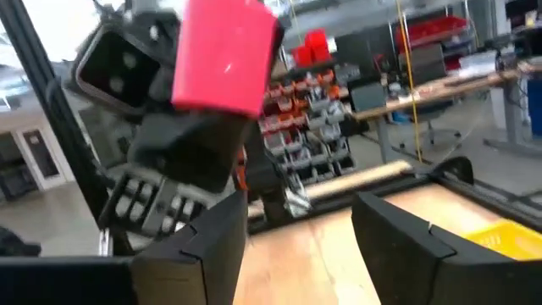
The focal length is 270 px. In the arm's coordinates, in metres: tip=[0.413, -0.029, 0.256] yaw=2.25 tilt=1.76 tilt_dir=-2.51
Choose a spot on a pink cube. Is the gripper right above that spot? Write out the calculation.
Pink cube: at (225, 52)
Where the gripper would land: (299, 200)
Offset right in the picture ≈ -0.011 m
Offset up in the picture ≈ -0.005 m (measured in the arm's xy plane; from this camera angle, the point appears above the landing spot)
Picture right, in the arm's axes = (cos(yaw), sin(yaw)) = (cos(2.25), sin(2.25)) = (-0.628, 0.778)
Picture up, in the arm's axes = (-sin(yaw), cos(yaw)) = (-0.778, -0.628)
Move = offset right × picture right + offset up × picture up = -0.011 × (-0.628, 0.778) + (-0.005) × (-0.778, -0.628) = (0.011, -0.005) m
Goal = tip + move = (0.413, -0.029) + (0.011, -0.005) = (0.424, -0.034) m
Length of the move = √(0.011² + (-0.005)²) = 0.012 m
Lined up (within 0.02 m)? 0.012 < 0.02, so yes
